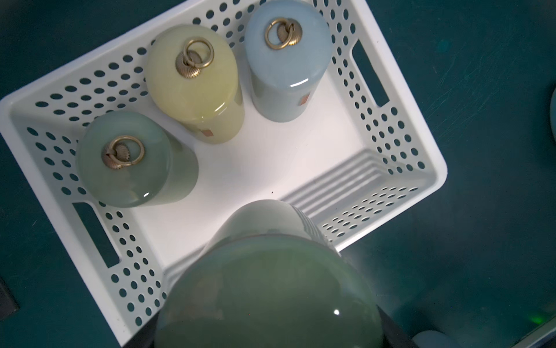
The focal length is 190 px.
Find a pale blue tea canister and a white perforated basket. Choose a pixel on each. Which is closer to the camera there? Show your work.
Pale blue tea canister: pixel (288, 42), depth ≈ 16.2 cm
White perforated basket: pixel (352, 162), depth ≈ 26.3 cm
Comparison: 16.2 < 26.3
Closer: pale blue tea canister
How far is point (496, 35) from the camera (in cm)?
27.5
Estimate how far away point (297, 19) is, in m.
0.167
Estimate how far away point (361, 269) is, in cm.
26.7
